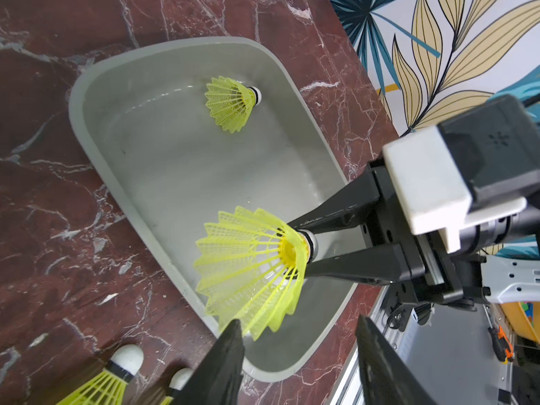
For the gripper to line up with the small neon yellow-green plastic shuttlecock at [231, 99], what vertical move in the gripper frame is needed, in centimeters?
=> Shift 5.1 cm up to line up.
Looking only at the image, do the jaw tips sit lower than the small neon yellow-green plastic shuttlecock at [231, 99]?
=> Yes.
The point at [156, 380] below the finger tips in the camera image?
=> Yes.
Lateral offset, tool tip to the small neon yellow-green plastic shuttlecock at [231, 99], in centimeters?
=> Roughly 9.2 cm left for the small neon yellow-green plastic shuttlecock at [231, 99].
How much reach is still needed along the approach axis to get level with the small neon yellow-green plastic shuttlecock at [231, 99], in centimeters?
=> 27.7 cm more.
